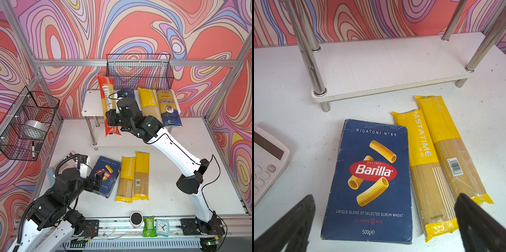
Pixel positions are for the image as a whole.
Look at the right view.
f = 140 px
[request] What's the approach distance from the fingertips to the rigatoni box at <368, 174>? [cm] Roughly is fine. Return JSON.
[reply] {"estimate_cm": 13}
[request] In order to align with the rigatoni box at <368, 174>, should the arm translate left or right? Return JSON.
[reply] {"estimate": "left"}
